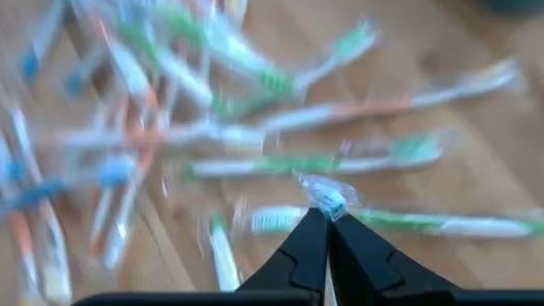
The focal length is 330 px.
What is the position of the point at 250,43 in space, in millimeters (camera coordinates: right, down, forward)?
(-17, -88, 273)

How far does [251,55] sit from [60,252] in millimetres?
213

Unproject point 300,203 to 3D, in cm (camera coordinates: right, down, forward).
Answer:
(2.1, 3.6, 23.2)

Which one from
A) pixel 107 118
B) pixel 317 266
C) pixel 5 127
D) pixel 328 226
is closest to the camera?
pixel 317 266

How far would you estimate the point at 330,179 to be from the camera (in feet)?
0.750

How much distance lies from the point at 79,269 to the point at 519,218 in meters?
0.314

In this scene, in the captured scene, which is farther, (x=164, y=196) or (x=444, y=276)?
(x=164, y=196)

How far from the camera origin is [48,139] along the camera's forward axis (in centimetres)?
30.2

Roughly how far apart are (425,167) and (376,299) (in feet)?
0.593

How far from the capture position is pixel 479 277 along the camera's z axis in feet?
0.631

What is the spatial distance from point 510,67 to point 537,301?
0.781 ft

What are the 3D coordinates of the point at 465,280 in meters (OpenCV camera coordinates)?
(0.120, 0.079, 0.194)

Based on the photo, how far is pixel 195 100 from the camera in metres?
0.252

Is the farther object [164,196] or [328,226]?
[164,196]

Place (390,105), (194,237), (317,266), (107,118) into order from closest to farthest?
(317,266) → (390,105) → (194,237) → (107,118)

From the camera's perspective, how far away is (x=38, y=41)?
333 mm

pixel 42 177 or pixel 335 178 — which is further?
pixel 42 177

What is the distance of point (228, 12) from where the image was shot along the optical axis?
0.272m

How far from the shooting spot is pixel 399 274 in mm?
60

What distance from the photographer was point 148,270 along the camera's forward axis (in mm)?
252

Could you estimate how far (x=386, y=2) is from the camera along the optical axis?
0.250 metres

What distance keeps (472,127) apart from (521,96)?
38 mm

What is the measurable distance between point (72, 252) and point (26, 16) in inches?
9.45
